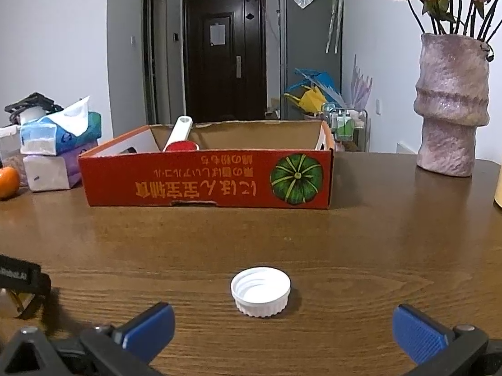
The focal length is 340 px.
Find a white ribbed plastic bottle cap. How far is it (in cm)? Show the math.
Pixel: (260, 291)
Opposite edges: (231, 292), (290, 292)
Apparent span = 290 - 231 = 59 px
Actual span ≈ 4.0 cm
Distance = focal length · actual span / apparent span = 340 · 4.0 / 59 = 23.1 cm
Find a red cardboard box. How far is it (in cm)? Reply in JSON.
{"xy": [244, 163], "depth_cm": 36.4}
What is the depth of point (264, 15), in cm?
395.4
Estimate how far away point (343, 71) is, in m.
2.668
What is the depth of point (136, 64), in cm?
286.2
